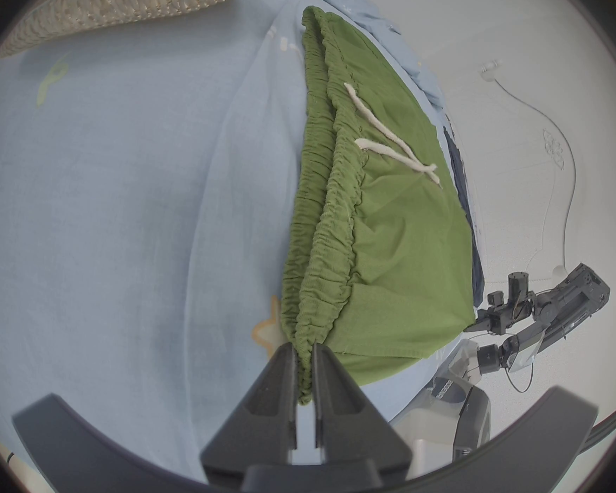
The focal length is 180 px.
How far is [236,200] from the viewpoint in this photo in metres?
0.087

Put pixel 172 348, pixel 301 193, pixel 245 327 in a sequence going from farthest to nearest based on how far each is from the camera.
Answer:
pixel 301 193
pixel 245 327
pixel 172 348

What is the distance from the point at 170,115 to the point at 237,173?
5.0 cm

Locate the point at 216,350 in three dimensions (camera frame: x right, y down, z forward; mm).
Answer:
(-43, 48, 72)

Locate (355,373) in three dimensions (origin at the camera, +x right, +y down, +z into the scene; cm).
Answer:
(3.4, 9.0, 11.0)

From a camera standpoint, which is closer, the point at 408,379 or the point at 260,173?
the point at 260,173

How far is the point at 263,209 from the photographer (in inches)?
3.75

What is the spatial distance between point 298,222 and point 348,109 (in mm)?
109

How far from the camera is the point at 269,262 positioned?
0.094 m

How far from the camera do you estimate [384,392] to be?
0.149 meters

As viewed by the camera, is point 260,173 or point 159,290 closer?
point 159,290

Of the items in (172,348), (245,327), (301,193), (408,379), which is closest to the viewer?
(172,348)

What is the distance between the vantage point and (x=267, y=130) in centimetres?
10.1

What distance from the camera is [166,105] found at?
0.066 meters

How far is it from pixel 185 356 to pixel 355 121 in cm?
19.0

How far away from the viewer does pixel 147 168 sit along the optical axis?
6.2 cm

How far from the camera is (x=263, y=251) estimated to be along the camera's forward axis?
93mm

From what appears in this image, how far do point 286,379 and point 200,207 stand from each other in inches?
3.25

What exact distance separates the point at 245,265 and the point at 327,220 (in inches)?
1.92

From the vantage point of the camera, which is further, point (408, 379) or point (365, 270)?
point (408, 379)

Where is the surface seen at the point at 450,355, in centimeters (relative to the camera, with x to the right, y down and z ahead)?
(32.8, 24.6, 31.0)

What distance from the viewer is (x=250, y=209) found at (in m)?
0.091
